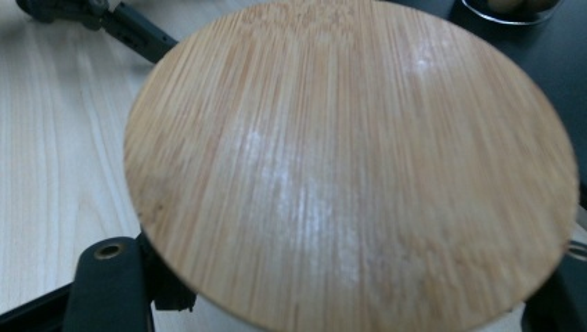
> Say which is nearer to the lens: pixel x=92, y=60 or pixel x=535, y=78.
pixel x=535, y=78
> Camera distance of pixel x=69, y=79?
197 mm
> What's the spatial distance between pixel x=44, y=177 and pixel x=114, y=115?
48 mm
> Of pixel x=44, y=177 and pixel x=36, y=96, which lies nearer to the camera?
pixel x=44, y=177
> What's the range from the camera to pixel x=114, y=115?
178 mm
